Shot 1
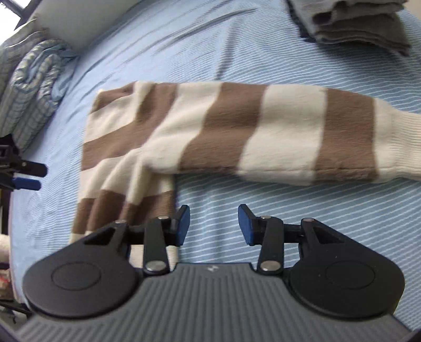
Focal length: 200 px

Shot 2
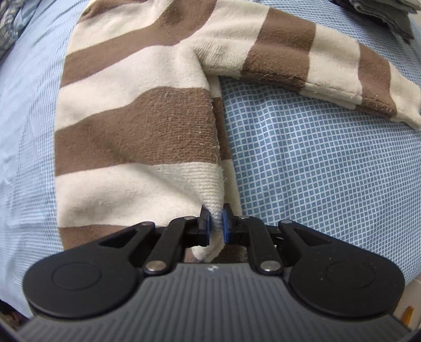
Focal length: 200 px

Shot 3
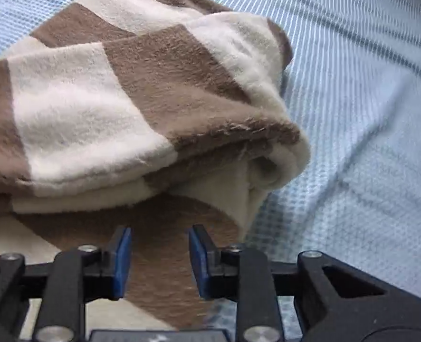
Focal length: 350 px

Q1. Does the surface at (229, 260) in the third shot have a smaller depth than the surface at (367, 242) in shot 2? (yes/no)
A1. yes

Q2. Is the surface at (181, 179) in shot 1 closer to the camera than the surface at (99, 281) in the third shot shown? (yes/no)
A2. no

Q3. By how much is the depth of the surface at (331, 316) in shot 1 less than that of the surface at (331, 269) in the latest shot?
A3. 5.3 cm

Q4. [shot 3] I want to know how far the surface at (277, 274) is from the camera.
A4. 9.6 cm

